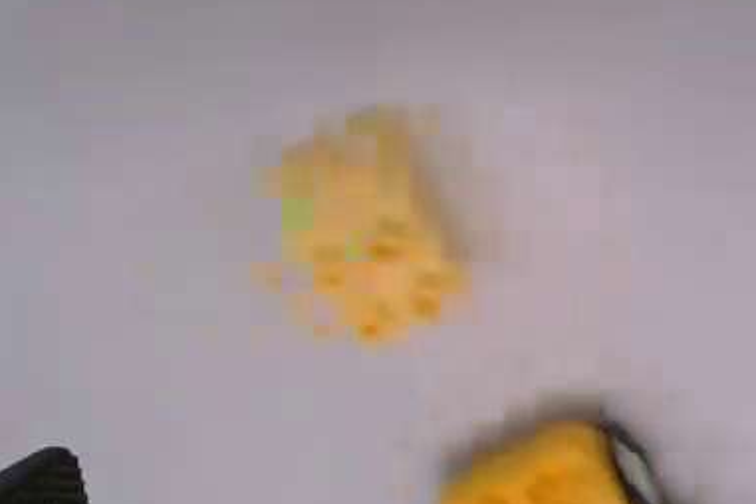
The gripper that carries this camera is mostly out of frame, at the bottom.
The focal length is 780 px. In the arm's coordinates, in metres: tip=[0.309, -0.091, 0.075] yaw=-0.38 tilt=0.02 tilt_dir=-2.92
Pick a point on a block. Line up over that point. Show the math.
Block: pixel (372, 229)
Going straight down, the gripper lands at: (466, 150)
Offset right in the picture ≈ -0.022 m
Offset up in the picture ≈ -0.012 m
Picture right, in the arm's axes = (cos(yaw), sin(yaw)) = (cos(-0.38), sin(-0.38)) = (0.929, -0.371)
Picture up, in the arm's axes = (-sin(yaw), cos(yaw)) = (0.371, 0.929)
Move = offset right × picture right + offset up × picture up = -0.022 × (0.929, -0.371) + (-0.012) × (0.371, 0.929) = (-0.025, -0.003) m
Goal = tip + move = (0.309, -0.091) + (-0.025, -0.003) = (0.284, -0.094) m
Distance to move = √((-0.025)² + (-0.003)²) = 0.025 m
Lined up to begin with (within 0.02 m)? 0.025 ≥ 0.02, so no
